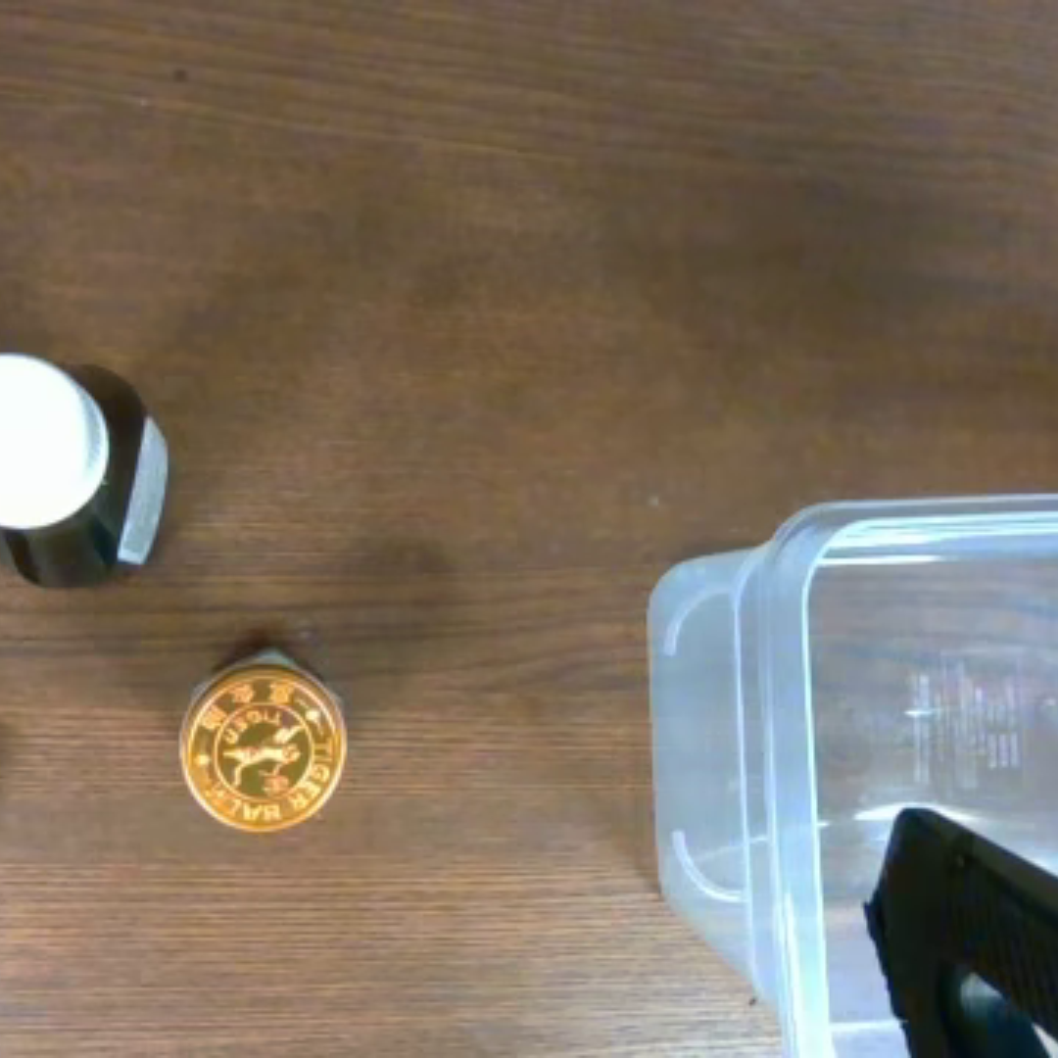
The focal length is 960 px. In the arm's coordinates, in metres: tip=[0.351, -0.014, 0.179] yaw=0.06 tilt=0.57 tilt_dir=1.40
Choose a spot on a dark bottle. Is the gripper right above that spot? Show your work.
Dark bottle: pixel (42, 439)
Going straight down, the gripper lands at: (335, 726)
Gap right in the image ≈ -0.057 m
Gap up in the image ≈ 0.057 m
Image right, in the arm's axes = (cos(yaw), sin(yaw)) = (cos(0.06), sin(0.06)) = (0.998, 0.060)
Image up, in the arm's axes = (-sin(yaw), cos(yaw)) = (-0.060, 0.998)
Move = gap right × image right + gap up × image up = -0.057 × (0.998, 0.060) + 0.057 × (-0.060, 0.998) = (-0.060, 0.053) m
Target = tip + move = (0.351, -0.014) + (-0.060, 0.053) = (0.291, 0.039) m
Length of the move = √((-0.060)² + 0.053²) = 0.080 m
Lined up (within 0.02 m)? 0.080 ≥ 0.02, so no
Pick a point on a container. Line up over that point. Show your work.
Container: pixel (988, 659)
Going straight down, the gripper lands at: (335, 726)
Gap right in the image ≈ 0.222 m
Gap up in the image ≈ 0.015 m
Image right, in the arm's axes = (cos(yaw), sin(yaw)) = (cos(0.06), sin(0.06)) = (0.998, 0.060)
Image up, in the arm's axes = (-sin(yaw), cos(yaw)) = (-0.060, 0.998)
Move = gap right × image right + gap up × image up = 0.222 × (0.998, 0.060) + 0.015 × (-0.060, 0.998) = (0.221, 0.028) m
Target = tip + move = (0.351, -0.014) + (0.221, 0.028) = (0.572, 0.014) m
Length of the move = √(0.221² + 0.028²) = 0.223 m
Already lined up (within 0.02 m)? 0.223 ≥ 0.02, so no
